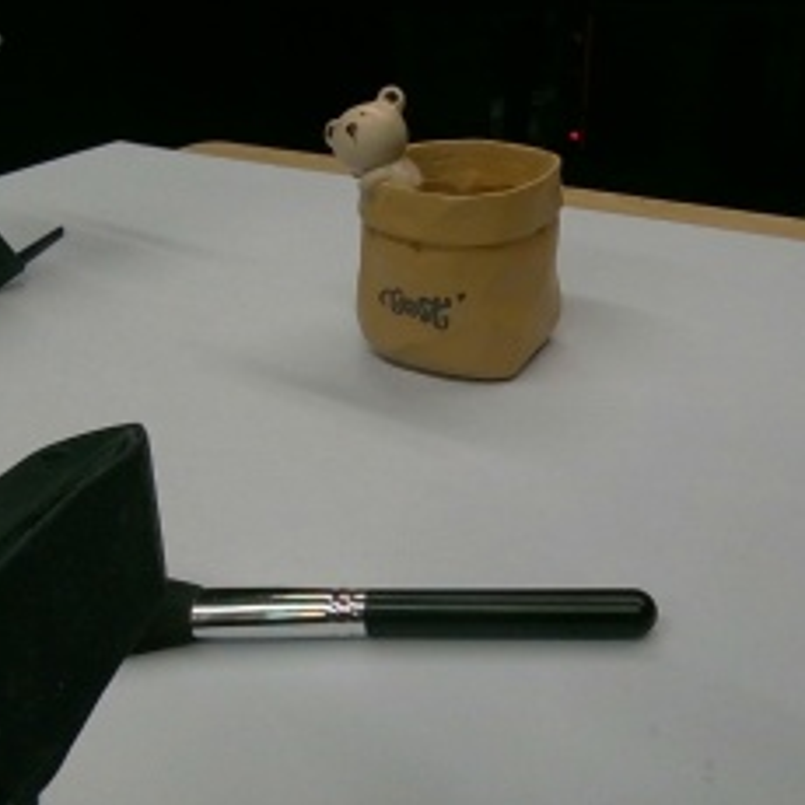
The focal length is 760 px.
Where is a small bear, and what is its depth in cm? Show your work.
Position in the image: (365, 134)
Edges: (332, 149), (407, 135)
Span in pixels = √((407 - 332)² + (149 - 135)²) = 76 px
True span ≈ 2.8 cm
Depth = focal length · true span / span in pixels = 760 · 2.8 / 76 = 28.0 cm
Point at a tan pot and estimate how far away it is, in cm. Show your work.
Position in the image: (460, 281)
Edges: (362, 255), (555, 261)
Span in pixels = √((555 - 362)² + (261 - 255)²) = 193 px
True span ≈ 7.4 cm
Depth = focal length · true span / span in pixels = 760 · 7.4 / 193 = 29.1 cm
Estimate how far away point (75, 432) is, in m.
0.293
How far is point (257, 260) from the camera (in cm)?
42.9
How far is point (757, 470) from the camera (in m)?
0.248
